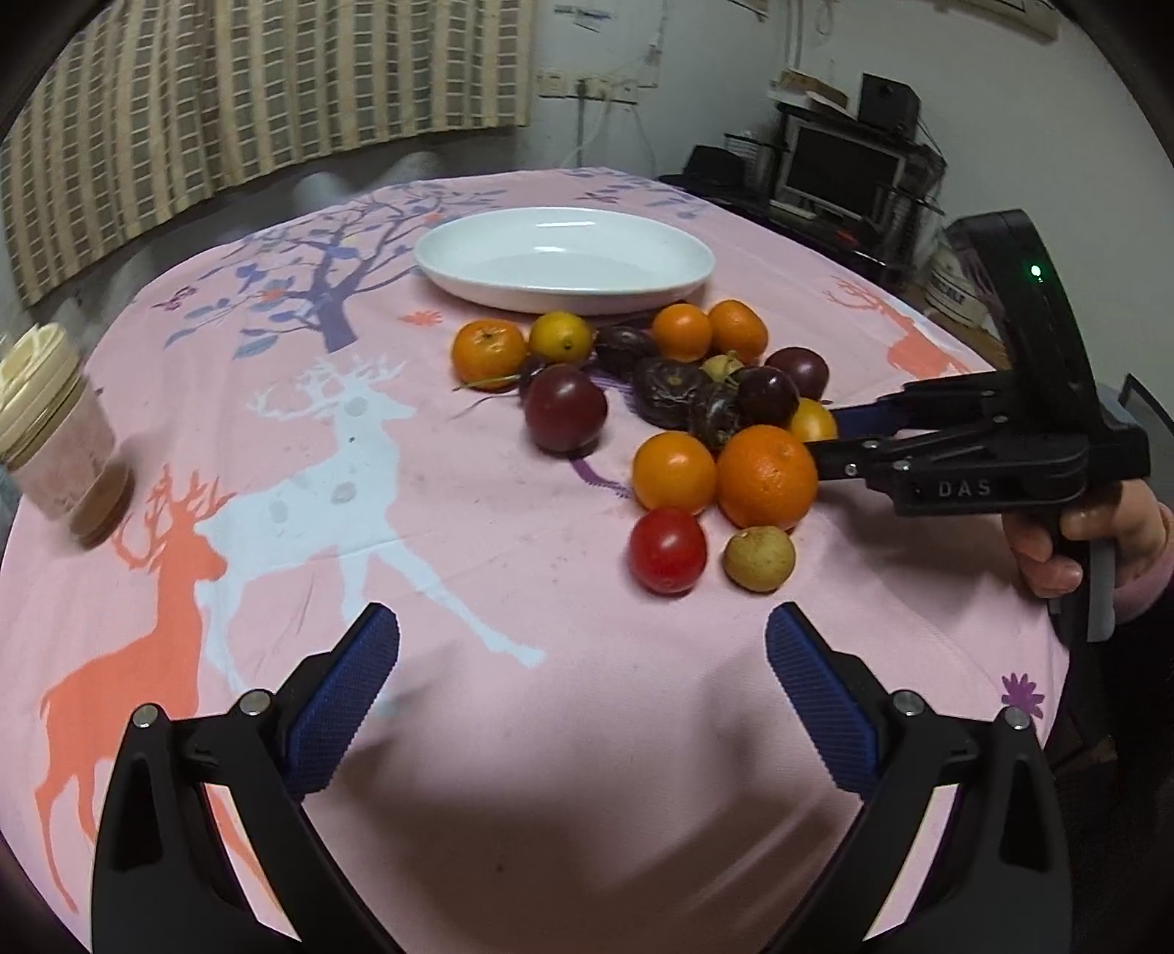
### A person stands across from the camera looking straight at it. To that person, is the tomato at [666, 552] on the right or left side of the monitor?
right

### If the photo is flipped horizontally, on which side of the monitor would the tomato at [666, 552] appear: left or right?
right

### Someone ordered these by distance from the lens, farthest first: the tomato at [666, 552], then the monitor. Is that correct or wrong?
wrong

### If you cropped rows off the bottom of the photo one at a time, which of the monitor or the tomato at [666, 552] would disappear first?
the tomato

